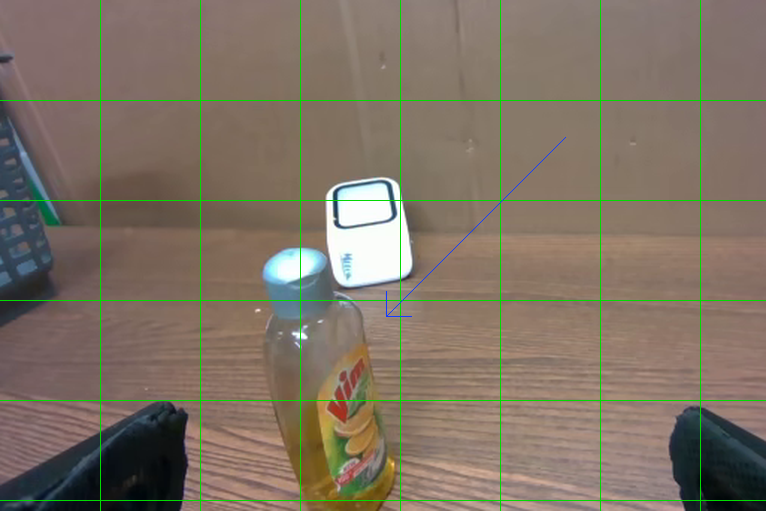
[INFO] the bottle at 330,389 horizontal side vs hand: left
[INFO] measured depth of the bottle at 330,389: 0.24 m
